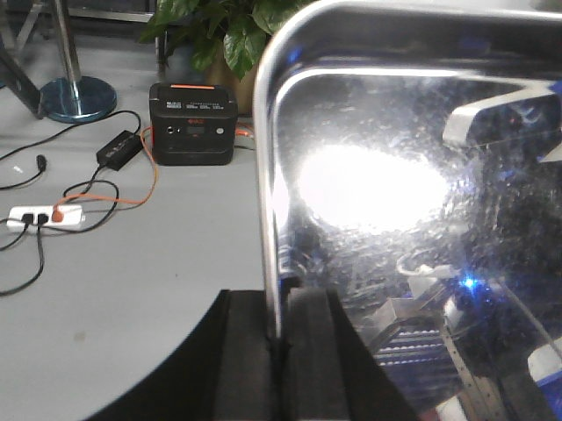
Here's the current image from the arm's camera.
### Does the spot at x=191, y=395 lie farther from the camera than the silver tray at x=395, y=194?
No.

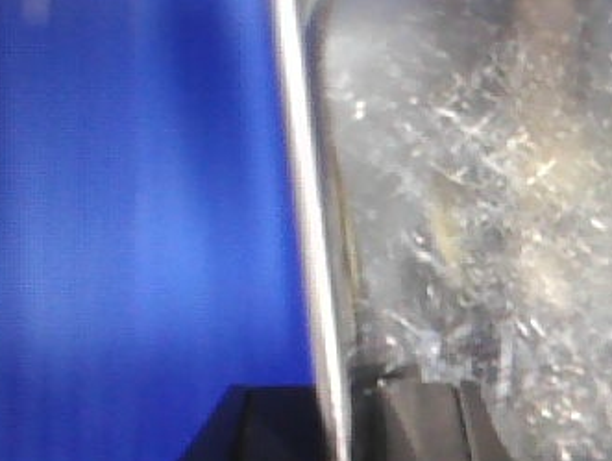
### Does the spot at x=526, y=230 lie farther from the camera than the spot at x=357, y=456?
Yes.

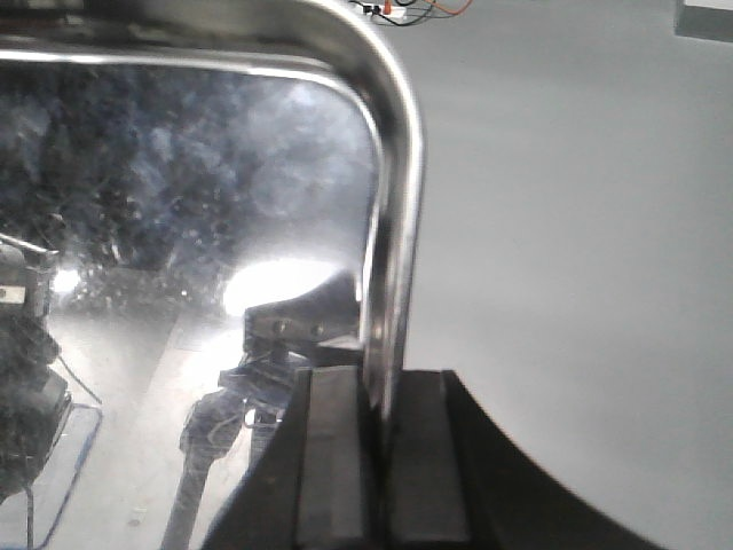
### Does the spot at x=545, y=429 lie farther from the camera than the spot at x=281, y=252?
Yes.

